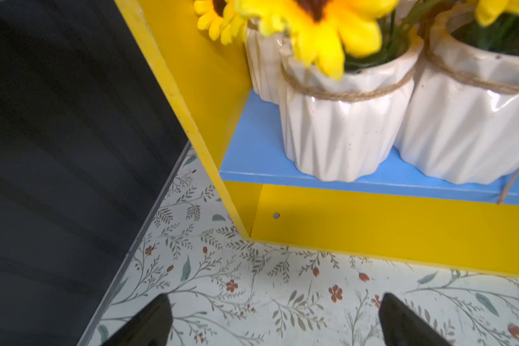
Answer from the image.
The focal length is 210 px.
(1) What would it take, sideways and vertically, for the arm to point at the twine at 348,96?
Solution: 1.6in to the right and 2.9in up
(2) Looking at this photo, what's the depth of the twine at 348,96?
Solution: ~4.6in
